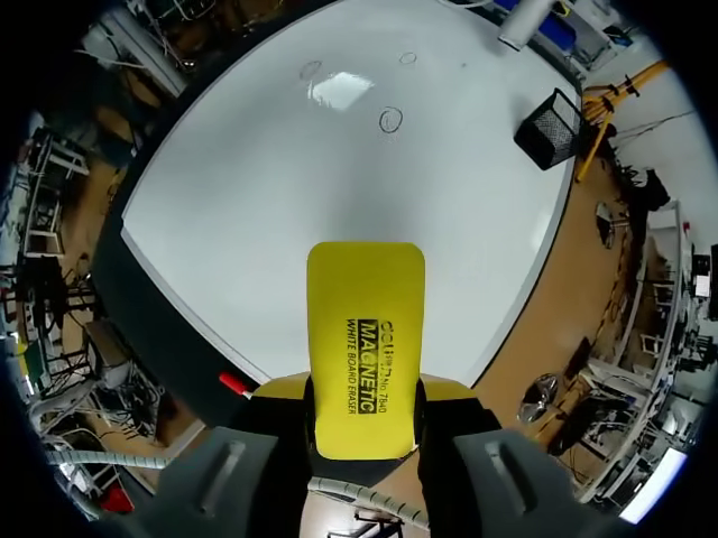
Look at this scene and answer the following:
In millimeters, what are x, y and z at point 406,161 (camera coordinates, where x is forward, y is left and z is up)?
(251, -49, 131)

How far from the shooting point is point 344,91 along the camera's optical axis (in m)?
0.25

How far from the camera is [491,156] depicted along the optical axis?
0.836 ft

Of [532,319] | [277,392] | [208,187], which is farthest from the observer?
[532,319]

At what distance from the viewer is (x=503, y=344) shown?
263 mm

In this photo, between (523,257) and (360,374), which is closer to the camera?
(360,374)

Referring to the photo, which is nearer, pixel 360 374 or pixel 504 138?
pixel 360 374

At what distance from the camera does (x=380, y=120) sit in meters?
0.25

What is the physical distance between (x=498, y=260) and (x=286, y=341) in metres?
0.27

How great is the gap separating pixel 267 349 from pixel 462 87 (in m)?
0.45

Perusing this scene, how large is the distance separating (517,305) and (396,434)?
0.25m

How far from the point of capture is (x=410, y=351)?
93mm

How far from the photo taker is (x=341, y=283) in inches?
3.63

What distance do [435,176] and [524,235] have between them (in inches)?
5.61

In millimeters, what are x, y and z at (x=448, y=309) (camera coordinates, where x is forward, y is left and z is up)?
(254, -94, -40)

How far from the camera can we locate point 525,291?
258 mm

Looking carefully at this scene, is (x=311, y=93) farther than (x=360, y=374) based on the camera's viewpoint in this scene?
Yes

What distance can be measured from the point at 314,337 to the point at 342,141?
0.790ft

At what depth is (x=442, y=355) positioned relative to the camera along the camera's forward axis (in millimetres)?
254

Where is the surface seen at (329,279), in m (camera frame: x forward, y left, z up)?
(0.092, 0.014, -0.002)

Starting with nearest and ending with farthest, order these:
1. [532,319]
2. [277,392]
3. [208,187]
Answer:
[277,392], [208,187], [532,319]

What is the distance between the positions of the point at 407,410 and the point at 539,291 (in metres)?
0.29

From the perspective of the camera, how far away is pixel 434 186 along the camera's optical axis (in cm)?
25.2
